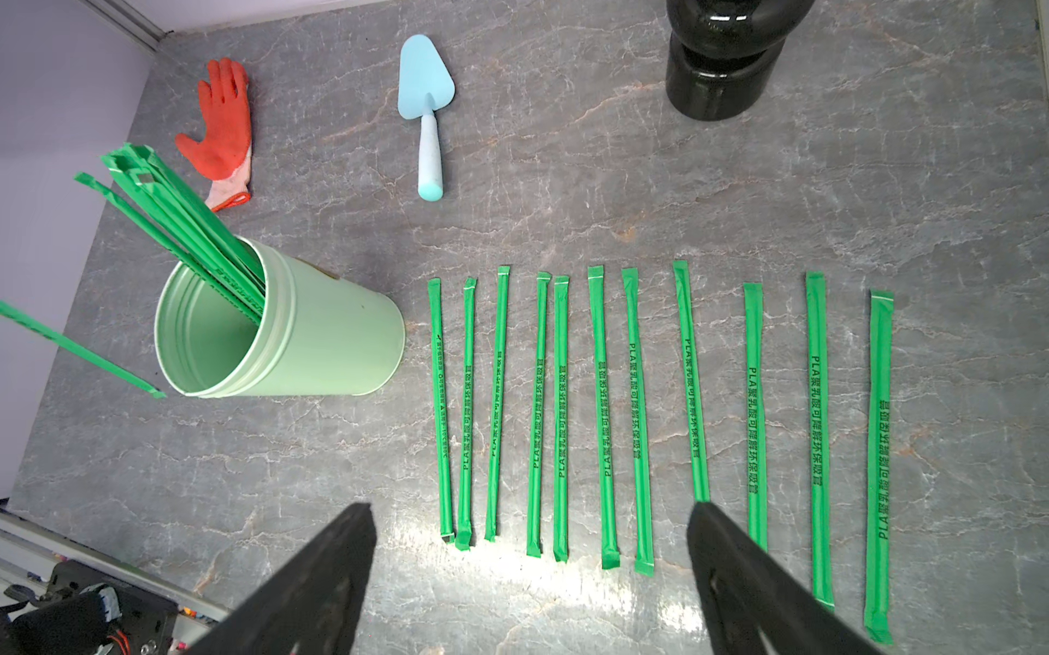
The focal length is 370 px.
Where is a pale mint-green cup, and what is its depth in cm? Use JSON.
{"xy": [325, 346], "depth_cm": 30.0}
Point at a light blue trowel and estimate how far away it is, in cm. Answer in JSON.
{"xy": [428, 87], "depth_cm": 43.0}
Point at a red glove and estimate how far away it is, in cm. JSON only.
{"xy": [220, 158], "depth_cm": 50.5}
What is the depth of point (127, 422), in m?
0.47
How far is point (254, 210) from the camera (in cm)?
48.0
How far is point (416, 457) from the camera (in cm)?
35.9
